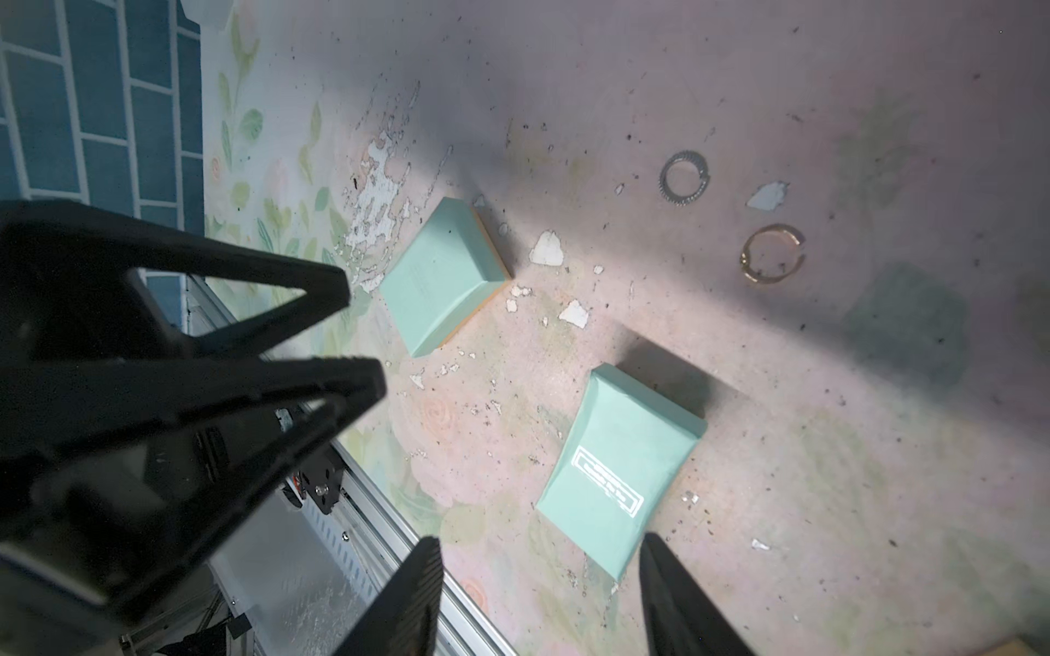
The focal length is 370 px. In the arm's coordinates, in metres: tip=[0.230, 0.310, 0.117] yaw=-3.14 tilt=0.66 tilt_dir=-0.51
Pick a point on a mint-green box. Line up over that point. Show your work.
Mint-green box: at (632, 435)
Going straight down, the gripper lands at: (632, 443)
Gap right in the picture ≈ 0.000 m
Gap up in the picture ≈ 0.003 m
Picture right, in the arm's axes = (cos(yaw), sin(yaw)) = (cos(-3.14), sin(-3.14)) = (-1.000, -0.002)
Picture up, in the arm's axes = (-sin(yaw), cos(yaw)) = (0.002, -1.000)
Move = gap right · picture right + gap up · picture up = 0.000 · (-1.000, -0.002) + 0.003 · (0.002, -1.000) = (0.000, -0.003) m
Target = tip + move = (0.230, 0.310) + (0.000, -0.003) = (0.230, 0.307) m
Distance to move = √(0.000² + (-0.003)²) = 0.003 m
Already lined up (within 0.02 m)? 0.003 < 0.02, so yes
